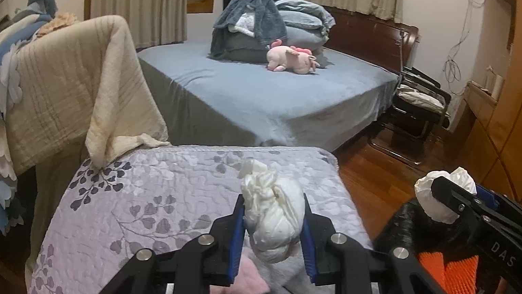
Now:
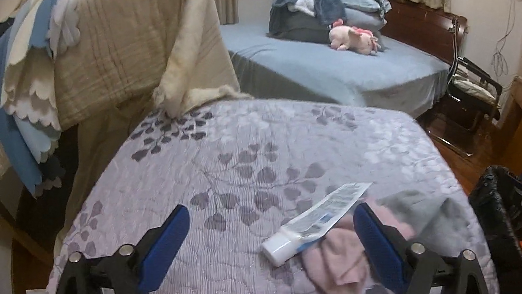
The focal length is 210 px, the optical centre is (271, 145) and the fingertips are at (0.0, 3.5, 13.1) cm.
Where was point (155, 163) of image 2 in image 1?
[87, 213]
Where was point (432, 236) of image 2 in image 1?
[302, 288]
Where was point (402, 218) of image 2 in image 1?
[265, 272]
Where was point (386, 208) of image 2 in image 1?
[251, 261]
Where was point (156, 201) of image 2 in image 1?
[88, 246]
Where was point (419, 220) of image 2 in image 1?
[279, 276]
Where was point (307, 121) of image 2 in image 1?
[207, 170]
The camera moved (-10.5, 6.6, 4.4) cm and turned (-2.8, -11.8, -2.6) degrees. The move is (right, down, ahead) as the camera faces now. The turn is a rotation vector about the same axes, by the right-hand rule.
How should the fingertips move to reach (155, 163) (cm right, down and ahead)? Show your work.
Match in image 1: (87, 213)
Lens distortion: too large to triangulate
Depth by eye ~ 26.9 cm
Right of the camera ~ -16.6 cm
Down from the camera ~ 2.6 cm
Offset = (right, down, depth) - fingertips = (-16.6, 2.6, 26.9) - (0.0, 3.5, 13.1) = (-16.6, -0.9, 13.8) cm
Between the fingers? no
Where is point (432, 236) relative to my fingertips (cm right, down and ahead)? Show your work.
Match in image 1: (302, 288)
Lens distortion: too large to triangulate
Depth by eye ~ 16.4 cm
Right of the camera ~ 17.9 cm
Down from the camera ~ 10.1 cm
Offset = (right, down, depth) - fingertips = (17.9, 10.1, 16.4) - (0.0, 3.5, 13.1) = (17.9, 6.6, 3.3) cm
Between the fingers? no
